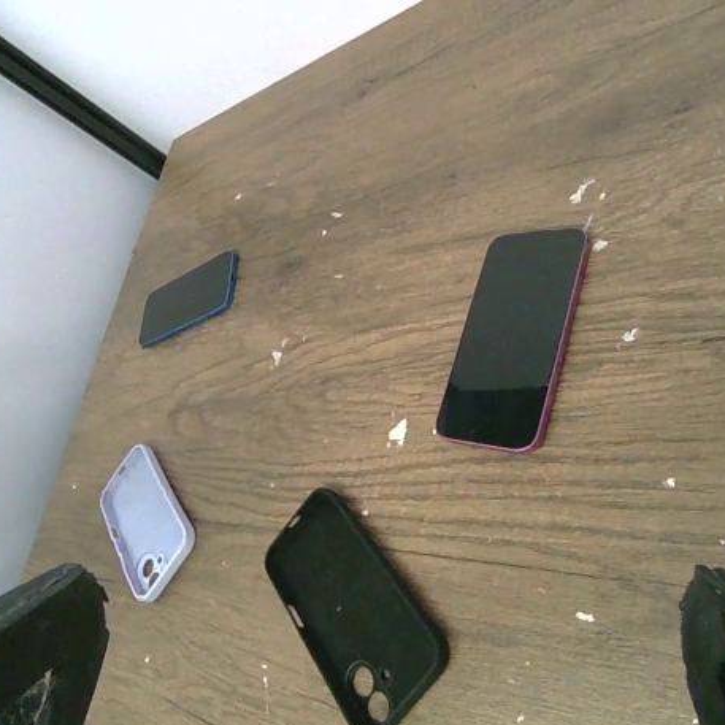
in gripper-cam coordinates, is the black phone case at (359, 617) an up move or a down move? Down
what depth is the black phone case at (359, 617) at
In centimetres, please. Approx. 38.3 centimetres
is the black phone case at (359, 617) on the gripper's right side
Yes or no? No
